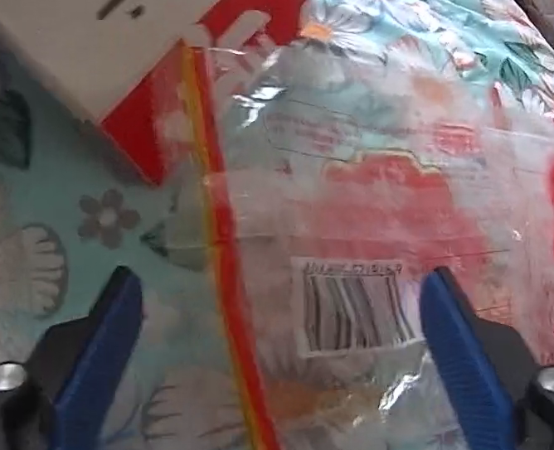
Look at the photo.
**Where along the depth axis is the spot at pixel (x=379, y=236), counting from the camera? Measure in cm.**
17.9 cm

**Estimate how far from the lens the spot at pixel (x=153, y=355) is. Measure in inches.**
5.5 in

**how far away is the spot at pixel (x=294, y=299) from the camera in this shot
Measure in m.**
0.159 m

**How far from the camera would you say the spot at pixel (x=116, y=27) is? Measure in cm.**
13.9 cm

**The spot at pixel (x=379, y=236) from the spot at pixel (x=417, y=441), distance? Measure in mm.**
73 mm

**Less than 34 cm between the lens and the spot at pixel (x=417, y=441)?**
yes

